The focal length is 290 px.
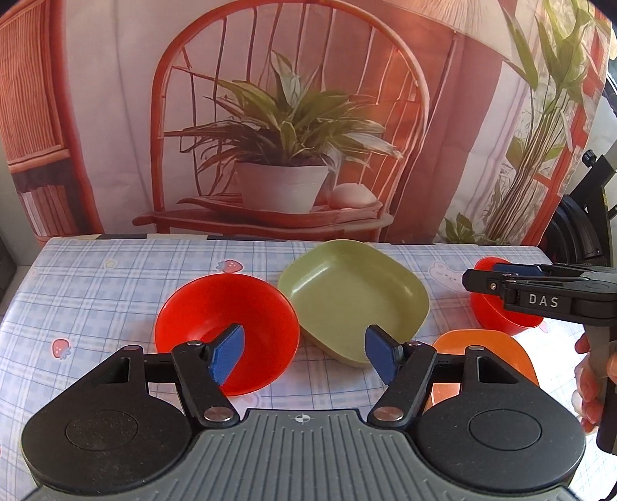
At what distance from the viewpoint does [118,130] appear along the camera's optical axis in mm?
313

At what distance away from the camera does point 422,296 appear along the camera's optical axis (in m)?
0.288

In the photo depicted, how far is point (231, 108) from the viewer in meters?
0.329

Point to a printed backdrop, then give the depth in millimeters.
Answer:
[293,115], 349 millimeters

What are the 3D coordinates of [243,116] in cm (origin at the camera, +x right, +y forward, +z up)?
(-7.8, 34.0, 18.7)

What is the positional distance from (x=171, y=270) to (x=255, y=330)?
0.432 feet

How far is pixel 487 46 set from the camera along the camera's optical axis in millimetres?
272

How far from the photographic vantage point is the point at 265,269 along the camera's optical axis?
1.090 feet

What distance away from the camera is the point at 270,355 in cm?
23.5

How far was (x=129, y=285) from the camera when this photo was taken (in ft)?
0.939

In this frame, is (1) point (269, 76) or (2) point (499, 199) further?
(2) point (499, 199)

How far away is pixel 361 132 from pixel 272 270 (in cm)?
23.1

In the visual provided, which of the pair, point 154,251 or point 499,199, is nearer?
point 154,251

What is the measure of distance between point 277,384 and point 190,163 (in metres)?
0.315

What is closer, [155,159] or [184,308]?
[184,308]

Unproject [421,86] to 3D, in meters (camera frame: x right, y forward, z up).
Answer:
(0.166, 0.328, 0.244)

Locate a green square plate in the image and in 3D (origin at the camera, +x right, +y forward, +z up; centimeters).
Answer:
[346,293], at (4.8, 31.4, -3.7)

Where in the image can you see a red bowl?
(216, 308)

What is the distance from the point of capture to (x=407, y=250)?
1.291 ft

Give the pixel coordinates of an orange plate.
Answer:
(501, 347)

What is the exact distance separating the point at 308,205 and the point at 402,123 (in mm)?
195
